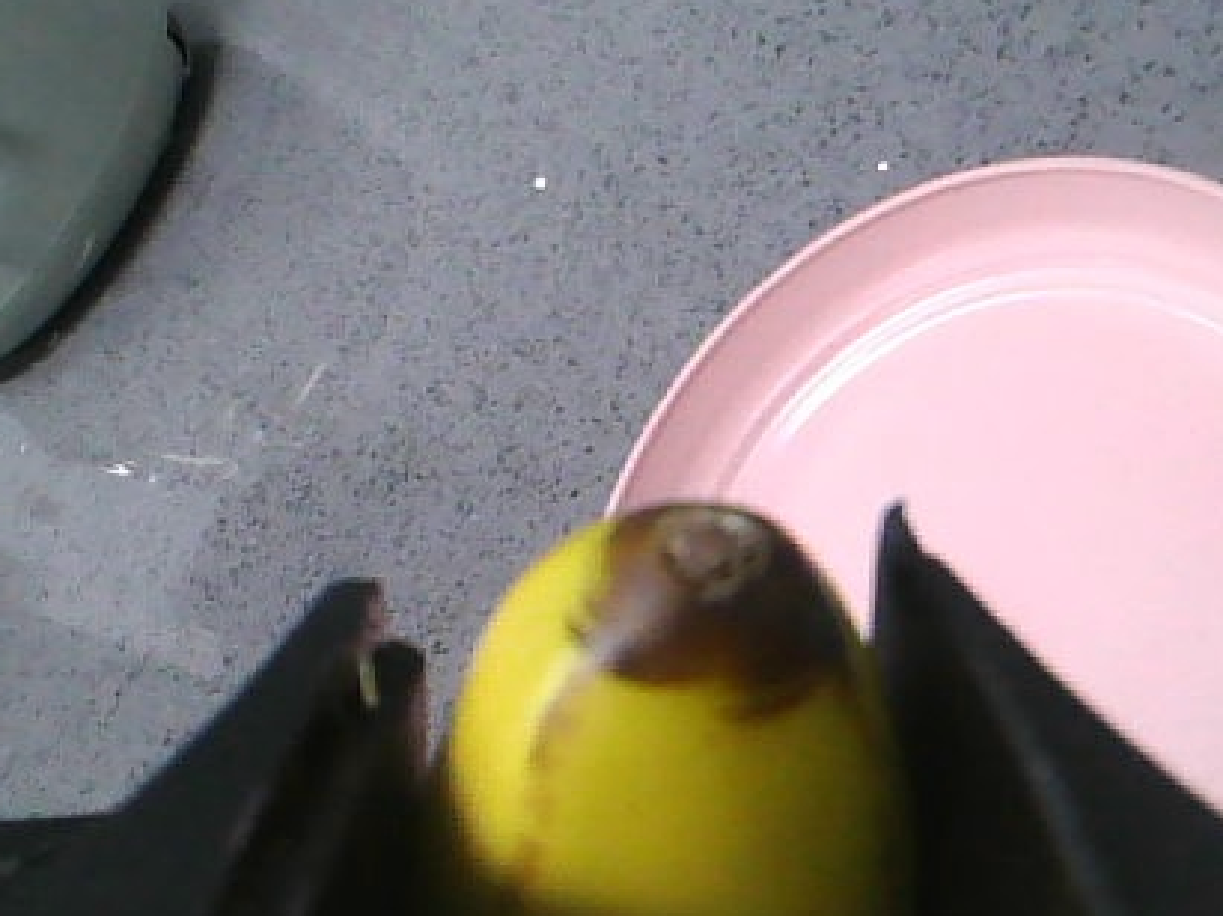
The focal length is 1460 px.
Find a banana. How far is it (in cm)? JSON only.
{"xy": [668, 828], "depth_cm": 8.5}
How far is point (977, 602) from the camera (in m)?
0.102
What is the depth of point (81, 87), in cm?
70.3
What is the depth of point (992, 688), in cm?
8.9
